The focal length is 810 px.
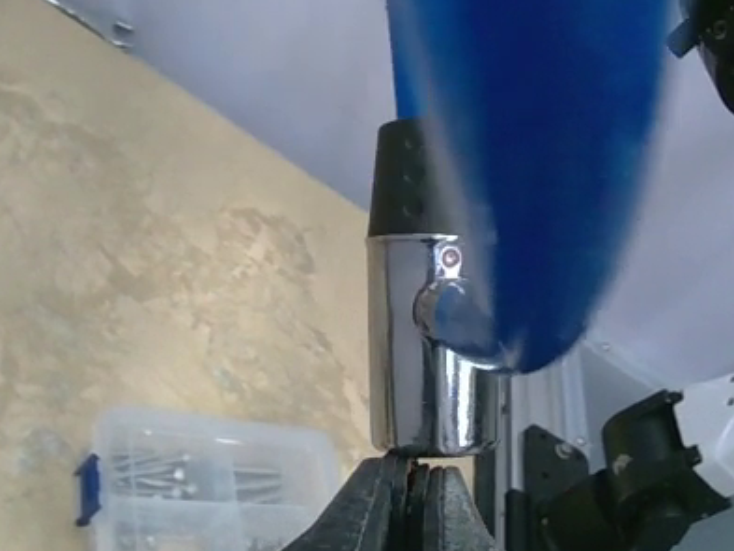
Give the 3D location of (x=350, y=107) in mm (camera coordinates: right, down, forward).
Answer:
(-12, -145, 720)

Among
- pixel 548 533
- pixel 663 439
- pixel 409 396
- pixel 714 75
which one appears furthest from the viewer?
pixel 548 533

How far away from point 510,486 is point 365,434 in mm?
138

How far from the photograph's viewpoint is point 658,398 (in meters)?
0.528

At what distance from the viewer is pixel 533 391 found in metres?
0.704

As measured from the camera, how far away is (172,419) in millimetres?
418

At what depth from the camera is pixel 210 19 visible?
69.0 cm

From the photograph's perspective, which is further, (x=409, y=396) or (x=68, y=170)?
(x=68, y=170)

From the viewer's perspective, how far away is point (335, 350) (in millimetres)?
589

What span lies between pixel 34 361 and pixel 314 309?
213 millimetres

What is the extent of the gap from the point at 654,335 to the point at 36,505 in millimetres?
650

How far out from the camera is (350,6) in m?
0.667

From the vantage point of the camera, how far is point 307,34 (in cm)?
68.5

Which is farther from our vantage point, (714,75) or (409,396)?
(714,75)

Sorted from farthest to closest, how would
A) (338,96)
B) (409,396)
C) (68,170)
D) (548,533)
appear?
(338,96), (548,533), (68,170), (409,396)

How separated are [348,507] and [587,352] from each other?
2.416ft

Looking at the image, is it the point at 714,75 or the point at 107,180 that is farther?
the point at 107,180

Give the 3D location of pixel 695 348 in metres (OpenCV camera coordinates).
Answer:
(0.359, 0.079, 0.843)

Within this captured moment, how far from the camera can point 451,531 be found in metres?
0.100

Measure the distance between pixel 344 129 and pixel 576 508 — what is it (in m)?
0.383

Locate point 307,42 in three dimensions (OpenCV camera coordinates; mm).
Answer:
(-46, -191, 689)

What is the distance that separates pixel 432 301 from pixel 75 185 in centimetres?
45.6

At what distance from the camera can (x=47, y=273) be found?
0.482m
